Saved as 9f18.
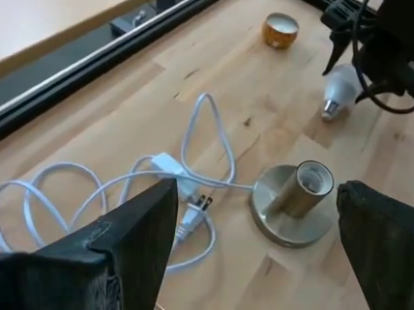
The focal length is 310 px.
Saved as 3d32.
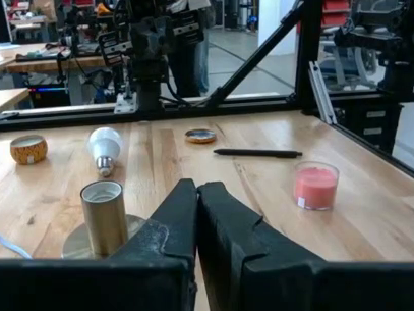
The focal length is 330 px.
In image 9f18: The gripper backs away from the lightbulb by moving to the left.
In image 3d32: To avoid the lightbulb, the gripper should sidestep right.
